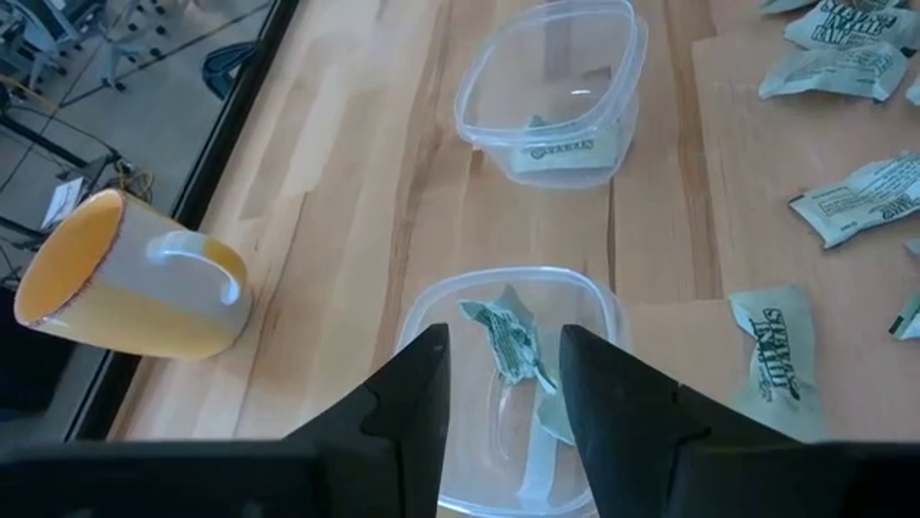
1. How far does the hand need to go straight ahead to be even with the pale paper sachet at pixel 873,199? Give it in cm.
7.6 centimeters
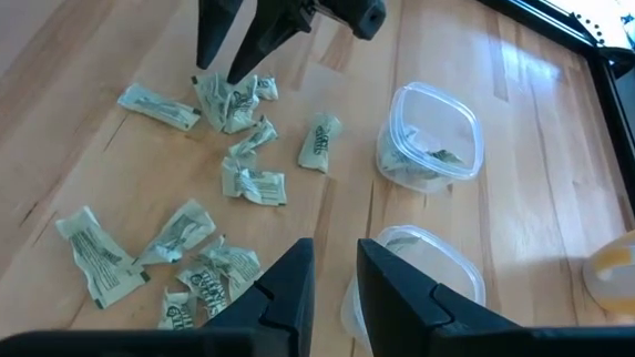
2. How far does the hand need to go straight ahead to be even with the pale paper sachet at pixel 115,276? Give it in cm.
9.4 centimeters
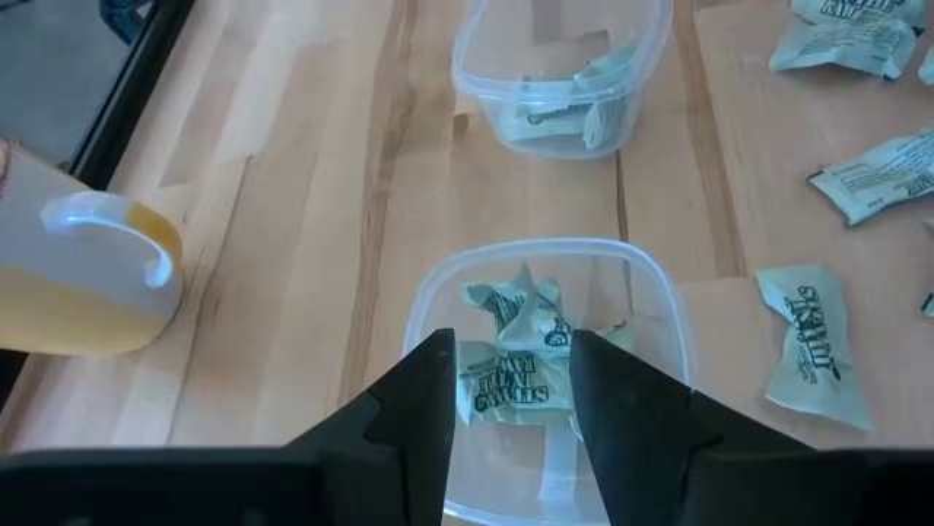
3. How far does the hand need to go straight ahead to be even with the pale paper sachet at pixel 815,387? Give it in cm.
3.3 centimeters
